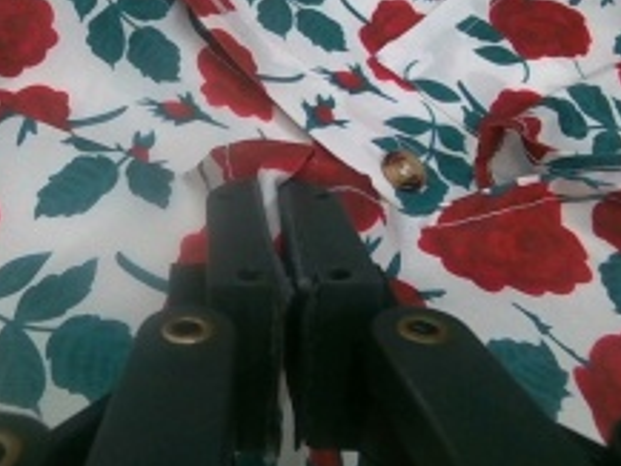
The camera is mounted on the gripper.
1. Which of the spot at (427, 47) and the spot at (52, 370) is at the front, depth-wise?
The spot at (52, 370) is closest.
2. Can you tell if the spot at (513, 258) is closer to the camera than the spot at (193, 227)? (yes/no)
No.
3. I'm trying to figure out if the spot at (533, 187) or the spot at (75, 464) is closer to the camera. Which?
The spot at (75, 464) is closer to the camera.
